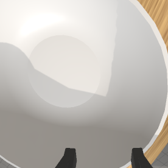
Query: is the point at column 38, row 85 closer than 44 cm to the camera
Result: yes
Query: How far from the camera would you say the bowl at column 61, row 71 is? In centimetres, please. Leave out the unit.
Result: 17.0
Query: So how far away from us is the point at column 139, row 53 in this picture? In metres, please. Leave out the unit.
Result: 0.130
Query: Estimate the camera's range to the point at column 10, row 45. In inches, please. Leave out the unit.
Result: 6.3
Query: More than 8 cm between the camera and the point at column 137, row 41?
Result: yes
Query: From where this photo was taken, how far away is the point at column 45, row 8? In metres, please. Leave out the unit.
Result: 0.140
